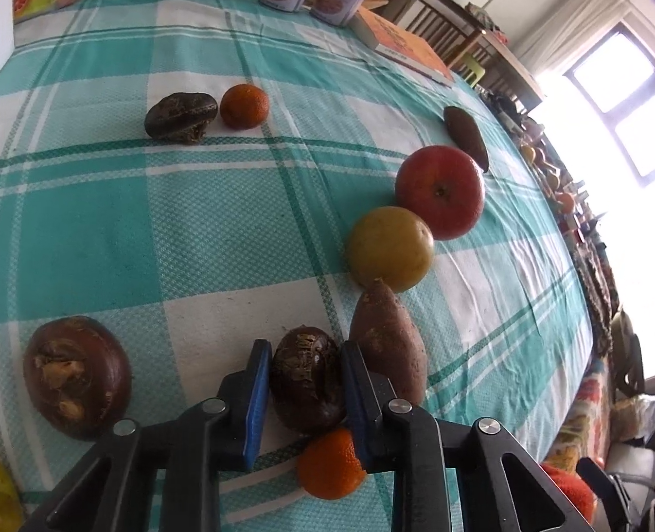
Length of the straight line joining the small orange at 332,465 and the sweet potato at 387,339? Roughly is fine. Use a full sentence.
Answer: The distance from the small orange at 332,465 to the sweet potato at 387,339 is 6cm.
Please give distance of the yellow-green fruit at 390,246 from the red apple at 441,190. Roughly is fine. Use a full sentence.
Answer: The yellow-green fruit at 390,246 and the red apple at 441,190 sit about 7cm from each other.
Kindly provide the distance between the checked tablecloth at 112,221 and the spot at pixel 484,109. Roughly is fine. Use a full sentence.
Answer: The spot at pixel 484,109 lies at a distance from the checked tablecloth at 112,221 of about 72cm.
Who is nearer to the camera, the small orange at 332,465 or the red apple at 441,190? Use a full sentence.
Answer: In this photo, of the small orange at 332,465 and the red apple at 441,190, the one closer to the camera is the small orange.
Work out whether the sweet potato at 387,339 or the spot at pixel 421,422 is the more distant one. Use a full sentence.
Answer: Of the pair the sweet potato at 387,339 and the spot at pixel 421,422, the one farther out is the sweet potato at 387,339.
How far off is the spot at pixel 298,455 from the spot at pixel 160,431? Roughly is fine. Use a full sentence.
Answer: The spot at pixel 160,431 and the spot at pixel 298,455 are 7cm apart.
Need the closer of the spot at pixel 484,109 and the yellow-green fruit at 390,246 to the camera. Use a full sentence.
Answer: Checking the spot at pixel 484,109 against the yellow-green fruit at 390,246, the one with less depth is the yellow-green fruit at 390,246.
